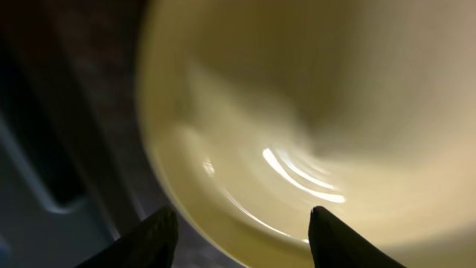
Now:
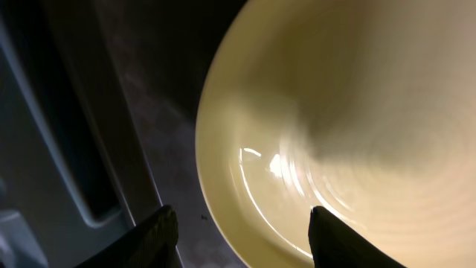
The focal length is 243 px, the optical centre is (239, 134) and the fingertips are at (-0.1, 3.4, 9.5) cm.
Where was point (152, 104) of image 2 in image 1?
[110, 89]
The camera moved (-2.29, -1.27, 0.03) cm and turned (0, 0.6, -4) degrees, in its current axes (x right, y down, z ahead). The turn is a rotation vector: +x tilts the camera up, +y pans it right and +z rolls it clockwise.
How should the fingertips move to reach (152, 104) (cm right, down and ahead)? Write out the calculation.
Same point in image 1: (110, 89)
Lens distortion: small
Without the rotation = (110, 89) rotated by (0, -0.6, 4) degrees = (110, 80)
Shift in x = 110 - 152 = -42 px
Pixels from centre = 110 - 239 = -129 px
Depth = (focal length * move right - pixels from centre * move ahead) / shift = (243 * (-2.29) - (-129) * 0.03) / (-42) = (-556.47 - (-3.87)) / (-42) = -552.6 / (-42) = 13.2 cm
Right of the camera = (x - centre x) * depth / focal length = (152 - 239) * 13.2 / 243 = -4.7 cm
Down from the camera = (y - centre y) * depth / focal length = (104 - 134) * 13.2 / 243 = -1.6 cm
Offset = (right, down, depth) - fingertips = (-4.7, -1.6, 13.2) - (-0.1, 3.4, 9.5) = (-4.6, -5.0, 3.7) cm
Between the fingers? no
